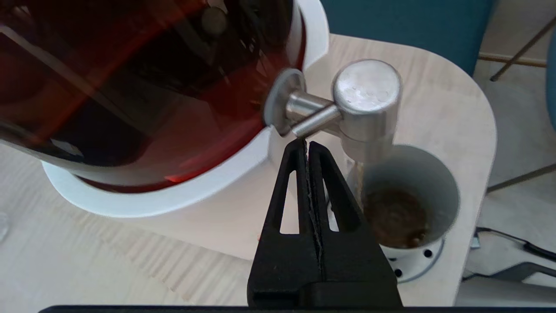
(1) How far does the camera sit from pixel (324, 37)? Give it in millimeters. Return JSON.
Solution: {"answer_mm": 179}
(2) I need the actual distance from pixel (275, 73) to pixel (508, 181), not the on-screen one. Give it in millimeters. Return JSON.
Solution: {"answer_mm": 1004}
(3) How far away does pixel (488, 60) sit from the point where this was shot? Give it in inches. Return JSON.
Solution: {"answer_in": 46.9}
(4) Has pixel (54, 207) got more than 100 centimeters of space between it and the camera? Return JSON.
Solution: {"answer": false}
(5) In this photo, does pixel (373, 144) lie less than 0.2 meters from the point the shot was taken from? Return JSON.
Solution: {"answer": true}
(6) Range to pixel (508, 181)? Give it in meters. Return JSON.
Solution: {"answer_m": 0.859}
